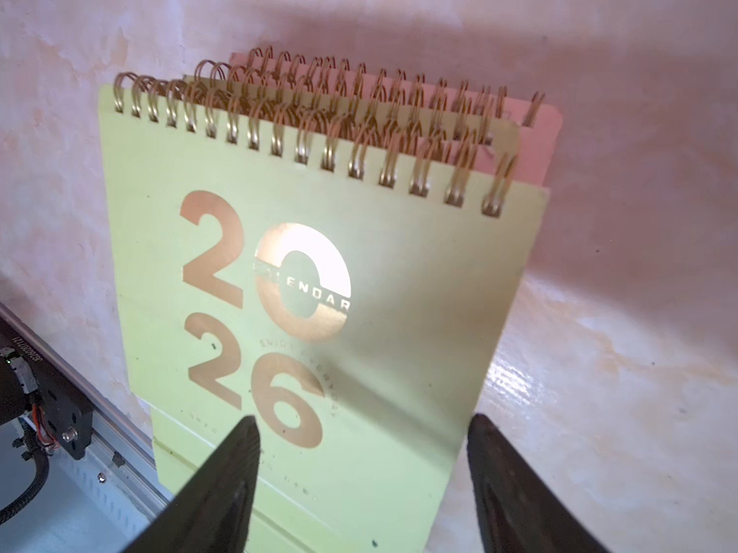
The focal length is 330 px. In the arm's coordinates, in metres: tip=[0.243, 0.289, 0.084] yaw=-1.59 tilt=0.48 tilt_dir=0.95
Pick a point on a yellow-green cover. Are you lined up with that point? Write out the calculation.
Yellow-green cover: at (316, 293)
Going straight down, the gripper lands at: (372, 417)
Gap right in the image ~ -0.017 m
Gap up in the image ~ 0.036 m
Image right, in the arm's axes = (cos(yaw), sin(yaw)) = (cos(-1.59), sin(-1.59)) = (-0.019, -1.000)
Image up, in the arm's axes = (-sin(yaw), cos(yaw)) = (1.000, -0.019)
Move = gap right * image right + gap up * image up = -0.017 * (-0.019, -1.000) + 0.036 * (1.000, -0.019) = (0.036, 0.016) m
Goal = tip + move = (0.243, 0.289) + (0.036, 0.016) = (0.279, 0.305) m
Distance to move = sqrt(0.036**2 + 0.016**2) = 0.039 m
Lined up (within 0.02 m)? 0.039 >= 0.02, so no
